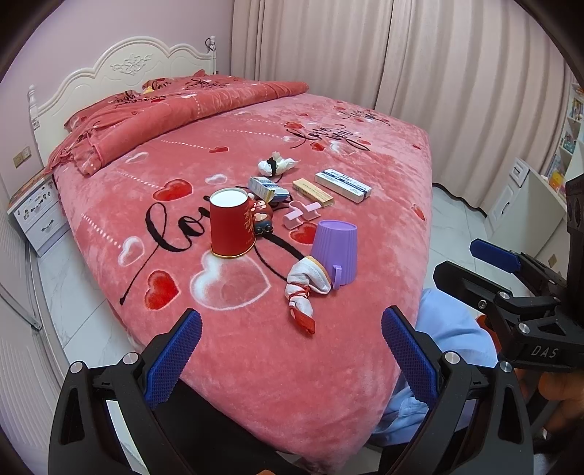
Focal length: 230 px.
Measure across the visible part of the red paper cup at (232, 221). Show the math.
Actual size ~ 9.6 cm
Edges: (231, 187), (234, 257)
Size in the image = sqrt((234 - 231)**2 + (257 - 187)**2) = 70 px
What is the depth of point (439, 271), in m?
0.11
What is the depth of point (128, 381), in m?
0.05
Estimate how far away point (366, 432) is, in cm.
19.3
